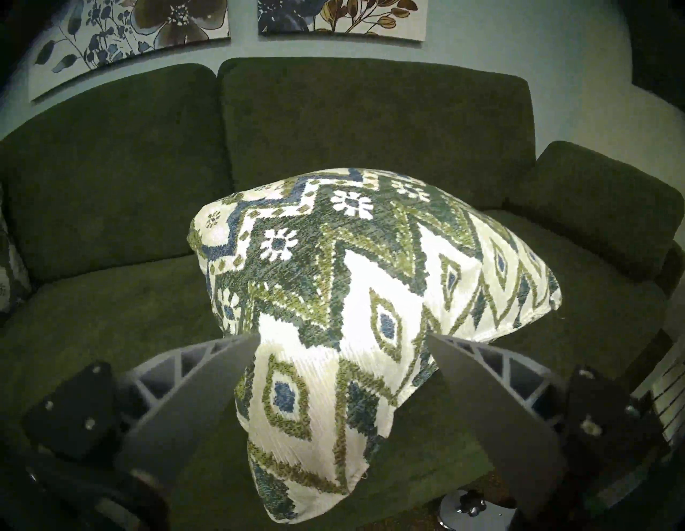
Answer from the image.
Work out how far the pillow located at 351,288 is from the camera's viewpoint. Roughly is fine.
~195 mm
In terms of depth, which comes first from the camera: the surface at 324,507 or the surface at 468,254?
the surface at 324,507
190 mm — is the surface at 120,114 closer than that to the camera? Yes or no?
no
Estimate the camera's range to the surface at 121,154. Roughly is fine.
~478 mm
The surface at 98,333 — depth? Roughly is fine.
~378 mm
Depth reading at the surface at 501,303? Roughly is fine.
~270 mm
